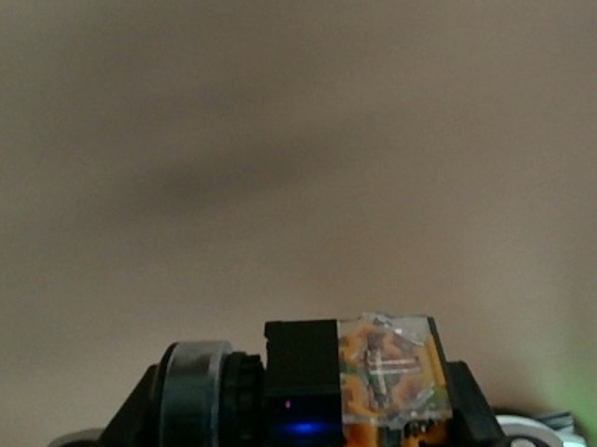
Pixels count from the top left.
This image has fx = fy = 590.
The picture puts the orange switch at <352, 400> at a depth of 0.130 metres.
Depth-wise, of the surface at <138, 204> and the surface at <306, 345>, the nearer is the surface at <306, 345>.
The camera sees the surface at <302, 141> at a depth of 0.401 metres.
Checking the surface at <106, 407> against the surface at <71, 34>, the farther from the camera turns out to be the surface at <106, 407>.
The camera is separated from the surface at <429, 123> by 0.390 metres.
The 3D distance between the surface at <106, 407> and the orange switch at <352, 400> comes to 0.486 metres.
